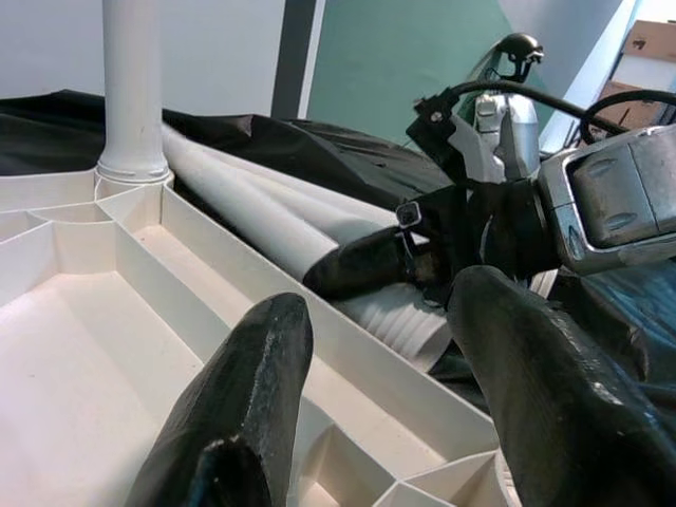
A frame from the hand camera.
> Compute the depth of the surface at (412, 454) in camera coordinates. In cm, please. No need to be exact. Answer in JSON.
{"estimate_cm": 18}
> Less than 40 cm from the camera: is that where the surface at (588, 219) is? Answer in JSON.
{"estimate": true}
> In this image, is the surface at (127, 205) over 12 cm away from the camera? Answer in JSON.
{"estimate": true}
